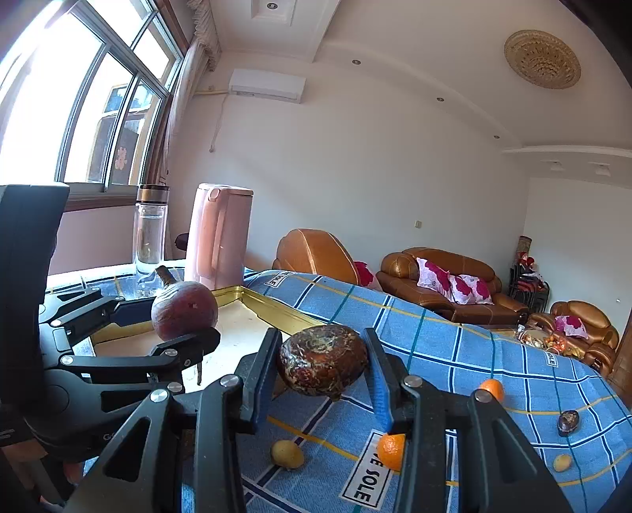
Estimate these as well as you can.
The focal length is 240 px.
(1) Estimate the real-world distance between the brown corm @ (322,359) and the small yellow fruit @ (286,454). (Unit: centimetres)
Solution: 13.2
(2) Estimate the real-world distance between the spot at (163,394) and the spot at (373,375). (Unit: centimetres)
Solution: 7.8
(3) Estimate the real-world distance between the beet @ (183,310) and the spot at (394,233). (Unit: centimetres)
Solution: 285.9
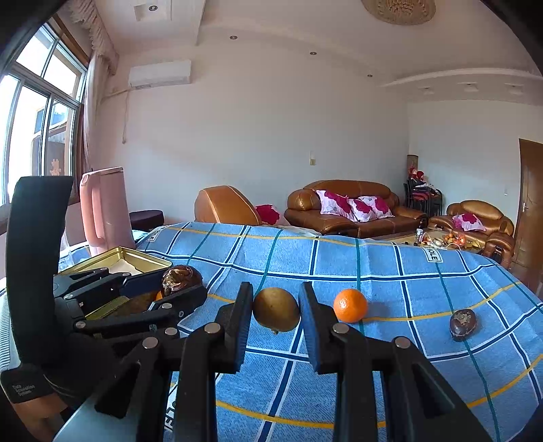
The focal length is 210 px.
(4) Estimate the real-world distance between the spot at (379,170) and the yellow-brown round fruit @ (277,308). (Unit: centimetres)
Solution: 393.5
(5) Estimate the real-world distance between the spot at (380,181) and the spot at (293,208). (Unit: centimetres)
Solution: 194.7
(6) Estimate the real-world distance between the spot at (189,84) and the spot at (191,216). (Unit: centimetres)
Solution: 170.6
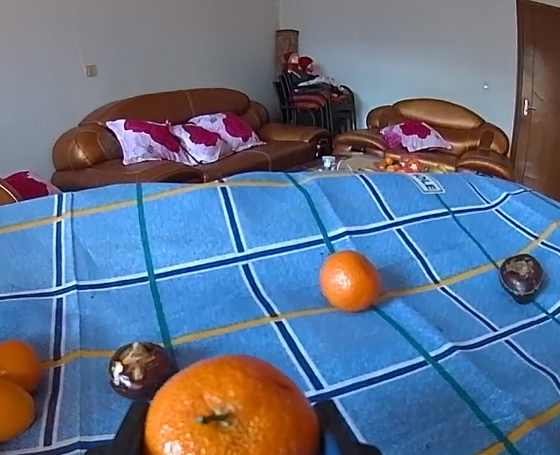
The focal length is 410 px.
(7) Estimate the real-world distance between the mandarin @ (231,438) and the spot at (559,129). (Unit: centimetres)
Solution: 448.4
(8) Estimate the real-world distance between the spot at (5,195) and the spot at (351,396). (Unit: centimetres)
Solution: 117.9
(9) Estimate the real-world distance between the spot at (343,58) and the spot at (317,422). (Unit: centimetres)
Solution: 449.9
